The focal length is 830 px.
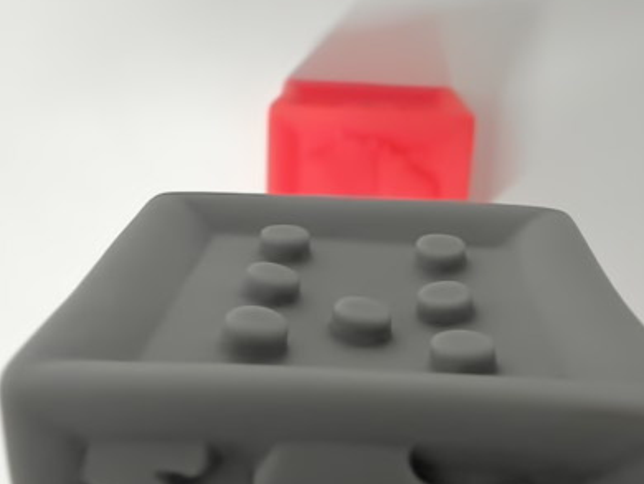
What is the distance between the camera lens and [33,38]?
0.866 feet

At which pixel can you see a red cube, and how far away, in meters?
[372,141], 0.214 meters

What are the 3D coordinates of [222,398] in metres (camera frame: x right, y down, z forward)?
(-0.008, 0.013, 0.070)

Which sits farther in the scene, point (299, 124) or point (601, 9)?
point (601, 9)

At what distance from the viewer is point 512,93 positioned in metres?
0.262

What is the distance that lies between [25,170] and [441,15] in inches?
5.63

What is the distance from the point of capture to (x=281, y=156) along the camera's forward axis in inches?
8.62

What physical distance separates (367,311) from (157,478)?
0.078 feet

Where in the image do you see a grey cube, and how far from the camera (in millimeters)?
(352, 392), 69 millimeters

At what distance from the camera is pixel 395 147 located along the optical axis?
214 millimetres

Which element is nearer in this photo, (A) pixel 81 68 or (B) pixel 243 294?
(B) pixel 243 294

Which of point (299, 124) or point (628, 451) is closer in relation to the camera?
point (628, 451)

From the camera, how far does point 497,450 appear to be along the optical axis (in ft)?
0.230

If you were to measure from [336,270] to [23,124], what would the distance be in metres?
0.208

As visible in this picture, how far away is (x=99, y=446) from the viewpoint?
2.81 inches

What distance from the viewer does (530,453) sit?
70 millimetres

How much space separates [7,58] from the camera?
10.49 inches

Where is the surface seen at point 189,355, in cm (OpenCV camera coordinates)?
(-1.2, 1.0, 7.4)
